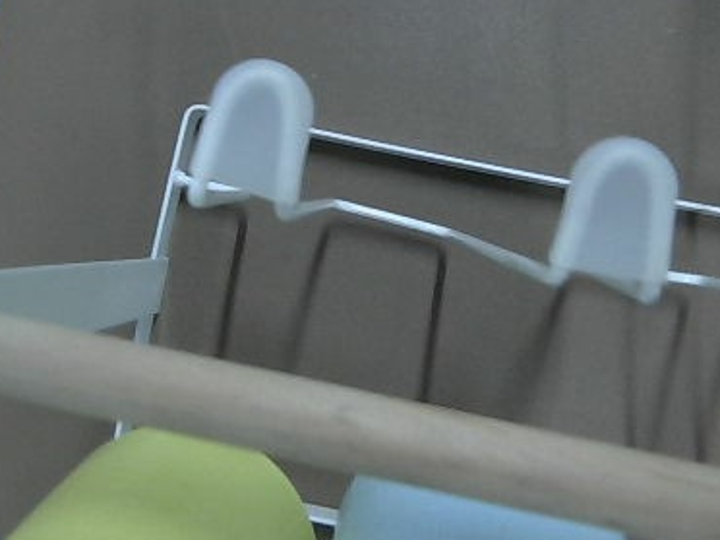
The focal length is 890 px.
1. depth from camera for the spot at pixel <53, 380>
~15.1 cm
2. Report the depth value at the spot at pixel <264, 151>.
~16.4 cm
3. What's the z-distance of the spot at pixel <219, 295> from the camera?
~32.1 cm
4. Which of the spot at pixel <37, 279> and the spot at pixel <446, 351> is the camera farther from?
the spot at pixel <446, 351>
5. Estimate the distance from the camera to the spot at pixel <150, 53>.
~32.1 cm
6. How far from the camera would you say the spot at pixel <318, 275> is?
~31.9 cm
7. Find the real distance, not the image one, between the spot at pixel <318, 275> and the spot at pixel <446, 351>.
~5.2 cm
